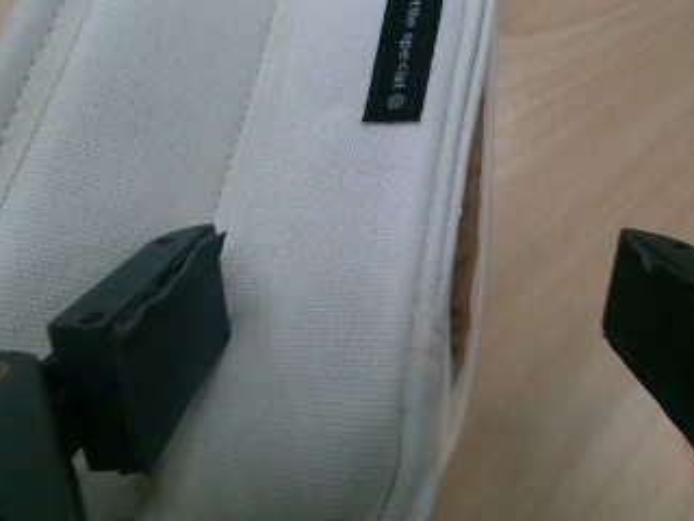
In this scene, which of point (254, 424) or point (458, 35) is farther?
point (458, 35)

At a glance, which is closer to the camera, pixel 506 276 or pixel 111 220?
pixel 111 220

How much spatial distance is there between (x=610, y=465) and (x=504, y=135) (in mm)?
96

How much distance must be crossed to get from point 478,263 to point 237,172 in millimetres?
66

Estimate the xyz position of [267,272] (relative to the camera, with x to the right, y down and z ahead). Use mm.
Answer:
(-17, 3, 107)

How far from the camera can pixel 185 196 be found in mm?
114

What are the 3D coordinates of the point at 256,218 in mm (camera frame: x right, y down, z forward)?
(-21, -10, 114)

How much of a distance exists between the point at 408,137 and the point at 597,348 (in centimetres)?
7.5

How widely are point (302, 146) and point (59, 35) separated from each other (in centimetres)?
6.2

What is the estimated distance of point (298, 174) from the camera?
0.380 ft

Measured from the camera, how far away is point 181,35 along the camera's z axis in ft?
0.408

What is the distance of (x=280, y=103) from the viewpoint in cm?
12.8

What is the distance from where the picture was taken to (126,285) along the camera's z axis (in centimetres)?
7.7

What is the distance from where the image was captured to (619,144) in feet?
0.482

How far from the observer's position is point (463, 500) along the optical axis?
108mm

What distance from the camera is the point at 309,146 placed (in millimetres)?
119

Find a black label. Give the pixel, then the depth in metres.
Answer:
[404,55], 0.122 metres

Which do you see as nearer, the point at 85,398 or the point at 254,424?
the point at 85,398
